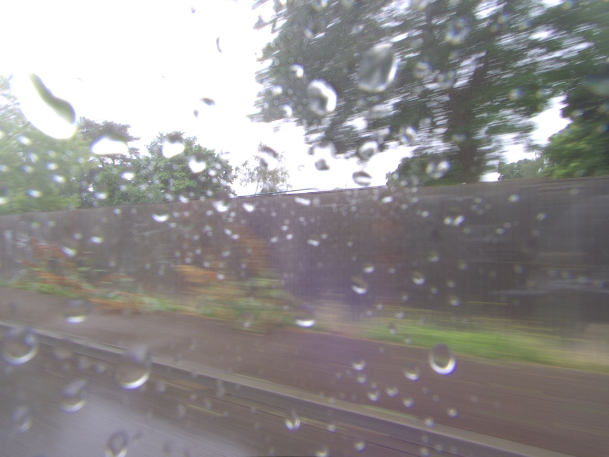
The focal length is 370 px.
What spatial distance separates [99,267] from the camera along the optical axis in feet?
28.5

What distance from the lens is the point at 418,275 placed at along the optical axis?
17.0ft

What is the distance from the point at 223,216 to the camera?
688cm

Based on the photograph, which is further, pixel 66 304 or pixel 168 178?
pixel 168 178

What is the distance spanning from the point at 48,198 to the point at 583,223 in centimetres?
2021

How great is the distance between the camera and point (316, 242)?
5.99 m

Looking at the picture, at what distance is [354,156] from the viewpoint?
54.9 feet

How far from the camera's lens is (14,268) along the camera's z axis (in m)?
10.8

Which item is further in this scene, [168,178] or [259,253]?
[168,178]

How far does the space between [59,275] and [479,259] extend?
26.8ft

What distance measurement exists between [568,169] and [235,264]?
37.0 meters

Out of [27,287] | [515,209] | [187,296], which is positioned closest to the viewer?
[515,209]

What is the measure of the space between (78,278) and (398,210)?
7.67 m

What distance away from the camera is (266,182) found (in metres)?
75.8

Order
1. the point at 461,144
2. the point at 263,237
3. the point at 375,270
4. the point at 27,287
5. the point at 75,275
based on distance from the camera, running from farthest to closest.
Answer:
the point at 461,144 → the point at 27,287 → the point at 75,275 → the point at 263,237 → the point at 375,270

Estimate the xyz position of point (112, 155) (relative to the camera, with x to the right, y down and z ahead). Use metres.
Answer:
(-32.52, -11.78, 61.89)

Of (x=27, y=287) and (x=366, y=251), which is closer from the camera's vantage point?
(x=366, y=251)

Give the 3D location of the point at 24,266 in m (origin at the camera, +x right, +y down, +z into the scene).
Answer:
(-8.09, 1.03, 10.37)

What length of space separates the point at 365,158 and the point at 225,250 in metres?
8.52

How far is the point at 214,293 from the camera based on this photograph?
6.22 metres

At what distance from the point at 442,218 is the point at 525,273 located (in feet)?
3.69

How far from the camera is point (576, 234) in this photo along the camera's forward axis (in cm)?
441

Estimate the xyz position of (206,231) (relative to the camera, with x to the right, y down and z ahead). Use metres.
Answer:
(-1.88, 0.06, 7.09)
